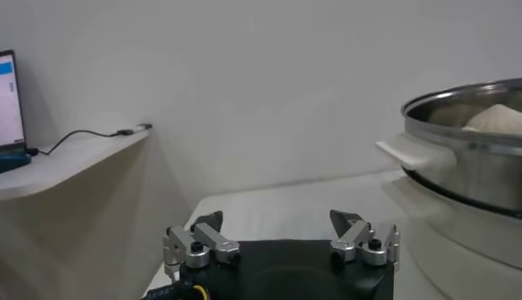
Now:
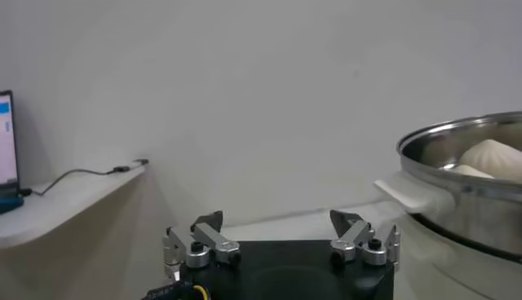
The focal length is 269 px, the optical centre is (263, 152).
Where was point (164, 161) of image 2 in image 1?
[167, 126]
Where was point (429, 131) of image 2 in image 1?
[437, 96]
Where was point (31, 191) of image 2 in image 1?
[38, 151]
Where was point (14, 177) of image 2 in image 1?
[21, 137]
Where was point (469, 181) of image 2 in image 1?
[474, 137]
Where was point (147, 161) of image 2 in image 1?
[150, 126]
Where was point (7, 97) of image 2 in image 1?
[9, 57]
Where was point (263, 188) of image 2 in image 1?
[265, 156]
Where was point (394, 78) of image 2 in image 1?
[405, 44]
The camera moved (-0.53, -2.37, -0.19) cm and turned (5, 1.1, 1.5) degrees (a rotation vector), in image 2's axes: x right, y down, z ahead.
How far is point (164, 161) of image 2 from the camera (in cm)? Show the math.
Match in image 1: (167, 126)
Lens distortion: small
Corrected for the turn = (167, 126) rotated by (-5, -1.1, -1.5) degrees = (161, 152)
Disparity in y = 152 - 161 = -9 px, too small to triangulate
Depth by eye: about 69.4 cm
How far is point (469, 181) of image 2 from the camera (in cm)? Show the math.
Match in image 1: (474, 137)
Lens distortion: small
Corrected for the turn = (474, 137) rotated by (-5, -1.1, -1.5) degrees = (465, 155)
Disparity in y = 155 - 181 = -26 px
Pixels from centre = 155 - 152 = 3 px
Depth = (focal length * move down - pixels from centre * move ahead) / disparity = (269 * (-2.37) - 3 * (-0.19)) / (-26) = (-637.53 - (-0.57)) / (-26) = -636.96 / (-26) = 24.5 cm
